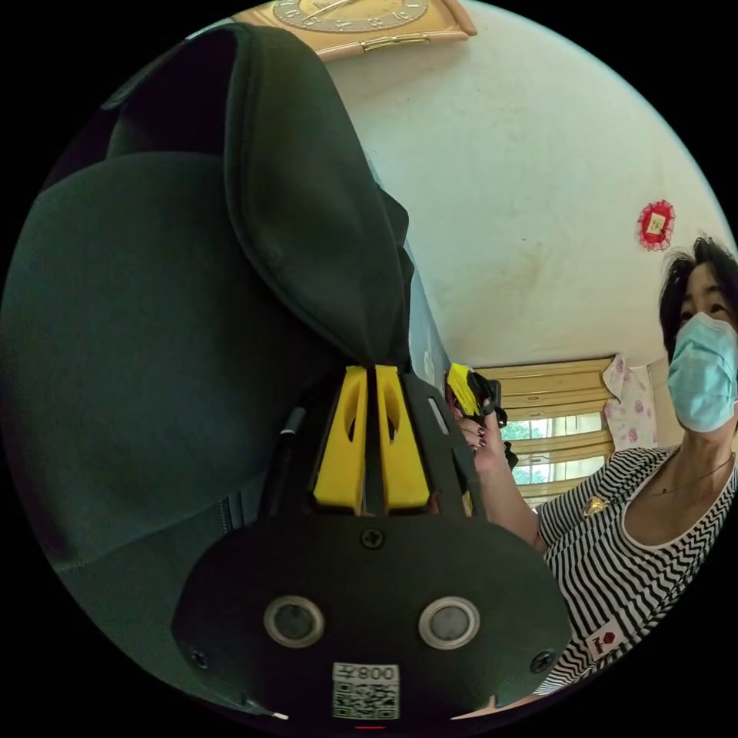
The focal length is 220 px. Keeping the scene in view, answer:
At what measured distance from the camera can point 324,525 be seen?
49 mm

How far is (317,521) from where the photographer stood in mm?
51

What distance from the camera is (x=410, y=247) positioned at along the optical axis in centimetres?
69.4

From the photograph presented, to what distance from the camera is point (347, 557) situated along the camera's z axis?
4.2 cm

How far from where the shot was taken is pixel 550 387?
4.753 feet

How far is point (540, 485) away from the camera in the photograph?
1340mm

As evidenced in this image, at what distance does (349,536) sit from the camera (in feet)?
0.154

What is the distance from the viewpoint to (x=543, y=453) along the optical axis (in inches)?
54.64

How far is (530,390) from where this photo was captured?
5.007ft
